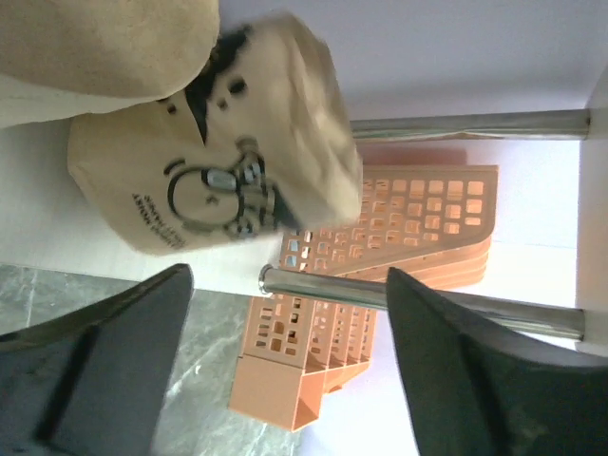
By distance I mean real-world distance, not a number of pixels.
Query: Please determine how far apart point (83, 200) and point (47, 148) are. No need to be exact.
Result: 32 mm
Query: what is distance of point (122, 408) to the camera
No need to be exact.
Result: 98 mm
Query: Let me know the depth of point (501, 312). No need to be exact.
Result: 283 mm
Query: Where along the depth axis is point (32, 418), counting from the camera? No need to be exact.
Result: 68 mm
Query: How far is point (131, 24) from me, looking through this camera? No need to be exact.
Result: 103 mm
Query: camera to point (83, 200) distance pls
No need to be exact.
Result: 204 mm
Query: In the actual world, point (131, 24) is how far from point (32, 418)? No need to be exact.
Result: 99 mm
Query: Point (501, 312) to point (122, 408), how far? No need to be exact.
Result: 273 mm
